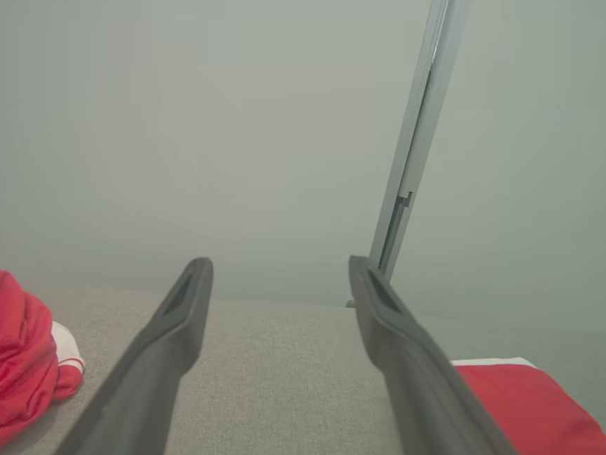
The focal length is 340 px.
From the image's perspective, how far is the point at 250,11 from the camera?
582 millimetres

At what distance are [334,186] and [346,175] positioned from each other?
0.033 metres

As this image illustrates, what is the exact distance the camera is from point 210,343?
0.364 metres

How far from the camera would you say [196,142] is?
2.094 feet

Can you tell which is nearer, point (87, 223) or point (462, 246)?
point (87, 223)

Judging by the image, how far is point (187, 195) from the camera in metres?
0.668

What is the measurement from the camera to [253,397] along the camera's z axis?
0.300 m

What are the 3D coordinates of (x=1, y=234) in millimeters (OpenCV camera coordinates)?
(-580, 14, 624)

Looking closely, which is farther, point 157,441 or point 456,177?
point 456,177

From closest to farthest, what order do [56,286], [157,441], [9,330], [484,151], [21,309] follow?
1. [157,441]
2. [9,330]
3. [21,309]
4. [56,286]
5. [484,151]

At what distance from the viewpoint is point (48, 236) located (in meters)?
0.643

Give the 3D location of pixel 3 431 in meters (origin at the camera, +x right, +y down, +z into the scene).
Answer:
(-0.191, 0.131, 0.206)

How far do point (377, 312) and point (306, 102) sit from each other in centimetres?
62.5

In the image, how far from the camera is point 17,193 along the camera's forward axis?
0.606 meters

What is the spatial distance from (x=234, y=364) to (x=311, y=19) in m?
0.575

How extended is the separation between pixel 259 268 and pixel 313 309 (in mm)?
291

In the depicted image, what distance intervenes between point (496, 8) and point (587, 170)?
1.352ft

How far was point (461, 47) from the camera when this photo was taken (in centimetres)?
67.1

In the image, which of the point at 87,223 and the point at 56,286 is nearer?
the point at 56,286

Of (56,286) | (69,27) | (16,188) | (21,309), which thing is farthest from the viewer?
(16,188)

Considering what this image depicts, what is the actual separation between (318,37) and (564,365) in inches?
24.45

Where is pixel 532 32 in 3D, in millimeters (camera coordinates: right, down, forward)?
(448, -381, 675)

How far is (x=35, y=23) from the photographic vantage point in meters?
0.522
